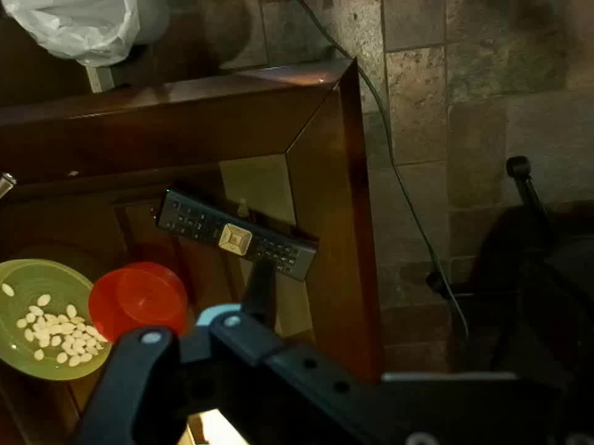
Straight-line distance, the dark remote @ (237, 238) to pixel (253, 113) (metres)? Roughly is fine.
roughly 0.14 m

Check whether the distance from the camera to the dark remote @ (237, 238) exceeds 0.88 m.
No.

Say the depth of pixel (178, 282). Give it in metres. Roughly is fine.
0.58 m from the camera.

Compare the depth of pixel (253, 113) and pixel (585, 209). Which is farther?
pixel (585, 209)

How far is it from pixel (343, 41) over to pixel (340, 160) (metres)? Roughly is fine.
roughly 0.83 m

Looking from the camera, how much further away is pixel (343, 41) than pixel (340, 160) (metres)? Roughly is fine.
Pixel (343, 41) sits 0.71 m further back.

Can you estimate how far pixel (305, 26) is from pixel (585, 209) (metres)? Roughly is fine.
0.97 m or so.

